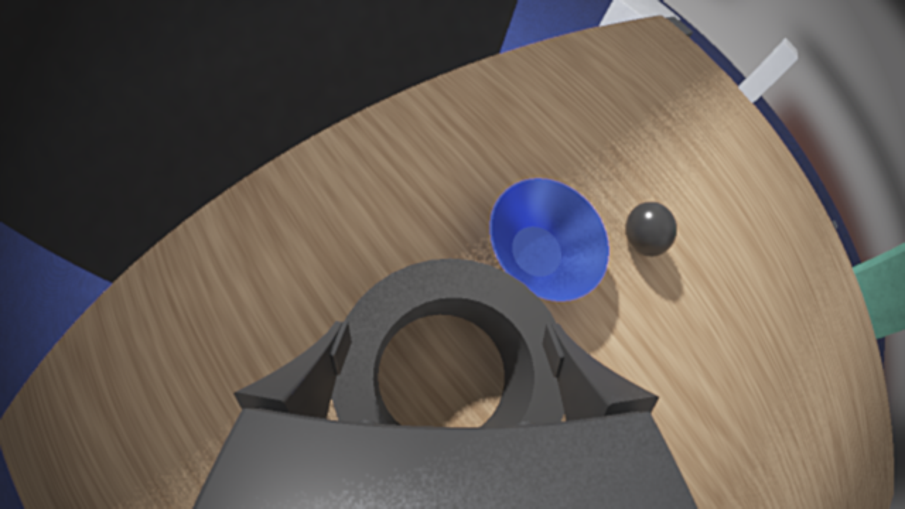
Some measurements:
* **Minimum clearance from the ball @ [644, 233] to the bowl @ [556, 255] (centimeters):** 3.3 centimetres
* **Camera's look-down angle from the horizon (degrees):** 68 degrees
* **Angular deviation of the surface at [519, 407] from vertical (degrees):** 1 degree
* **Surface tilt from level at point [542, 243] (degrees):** 0 degrees
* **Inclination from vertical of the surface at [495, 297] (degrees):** 89 degrees
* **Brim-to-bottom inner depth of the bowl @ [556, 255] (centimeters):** 2.7 centimetres
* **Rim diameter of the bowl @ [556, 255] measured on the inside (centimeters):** 8.0 centimetres
